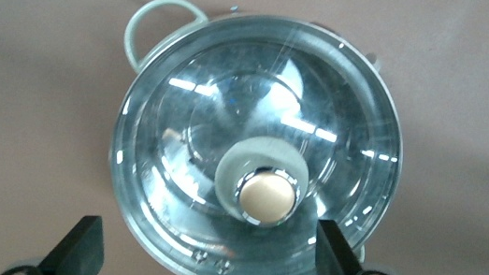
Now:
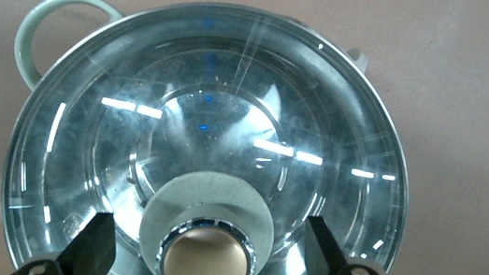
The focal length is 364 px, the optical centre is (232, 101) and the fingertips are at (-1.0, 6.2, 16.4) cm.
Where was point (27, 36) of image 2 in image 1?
[133, 31]
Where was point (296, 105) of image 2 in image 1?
[318, 91]
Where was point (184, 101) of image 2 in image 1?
[230, 82]
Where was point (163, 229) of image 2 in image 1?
[233, 174]
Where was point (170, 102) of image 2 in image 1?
[220, 83]
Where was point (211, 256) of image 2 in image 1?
[270, 191]
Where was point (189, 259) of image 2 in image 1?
[256, 192]
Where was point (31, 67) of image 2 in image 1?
[135, 54]
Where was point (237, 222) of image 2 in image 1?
[287, 170]
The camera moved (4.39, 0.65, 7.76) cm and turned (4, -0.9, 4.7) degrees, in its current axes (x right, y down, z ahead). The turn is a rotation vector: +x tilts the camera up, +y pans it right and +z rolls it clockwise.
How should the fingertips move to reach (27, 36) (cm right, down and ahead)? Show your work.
In image 1: (133, 31)
Lens distortion: small
Corrected for the turn = (133, 31) rotated by (-4, 0.9, -4.7) degrees = (136, 65)
Shift in x = 136 - 27 = 109 px
Pixels from centre = 136 - 232 = -96 px
Depth = (focal length * move right - pixels from centre * move ahead) / shift = (364 * 4.39 - (-96) * 7.76) / 109 = (1597.96 - (-744.96)) / 109 = 2342.92 / 109 = 21.5 cm
Right of the camera ~ -12.3 cm
Down from the camera ~ -3.8 cm
Offset = (right, down, depth) - fingertips = (-12.3, -3.8, 21.5) - (-1.0, 6.2, 16.4) = (-11.3, -10.0, 5.1) cm
Is that point where the fingertips would close? no
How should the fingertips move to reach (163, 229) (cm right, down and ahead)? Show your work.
In image 1: (233, 174)
Lens distortion: small
Corrected for the turn = (233, 174) rotated by (-4, 0.9, -4.7) degrees = (246, 200)
Shift in x = 246 - 163 = 83 px
Pixels from centre = 246 - 232 = 14 px
Depth = (focal length * move right - pixels from centre * move ahead) / shift = (364 * 4.39 - 14 * 7.76) / 83 = (1597.96 - 108.64) / 83 = 1489.32 / 83 = 17.9 cm
Right of the camera = (x - centre x) * depth / focal length = (163 - 232) * 17.9 / 364 = -3.4 cm
Down from the camera = (y - centre y) * depth / focal length = (229 - 101) * 17.9 / 364 = 6.3 cm
Offset = (right, down, depth) - fingertips = (-3.4, 6.3, 17.9) - (-1.0, 6.2, 16.4) = (-2.4, 0.1, 1.5) cm
Is that point where the fingertips would close? no
